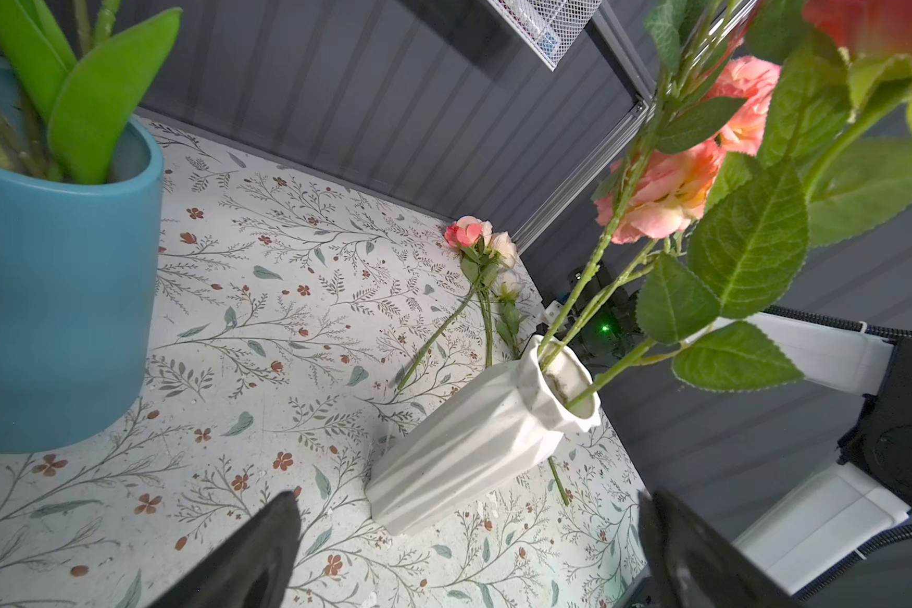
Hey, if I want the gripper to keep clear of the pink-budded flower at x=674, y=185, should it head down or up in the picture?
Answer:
down
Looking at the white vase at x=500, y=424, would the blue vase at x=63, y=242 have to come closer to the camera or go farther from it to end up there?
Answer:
farther
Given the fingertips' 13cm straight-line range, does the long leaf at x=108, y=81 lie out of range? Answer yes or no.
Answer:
yes
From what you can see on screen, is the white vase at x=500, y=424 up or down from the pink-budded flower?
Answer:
down
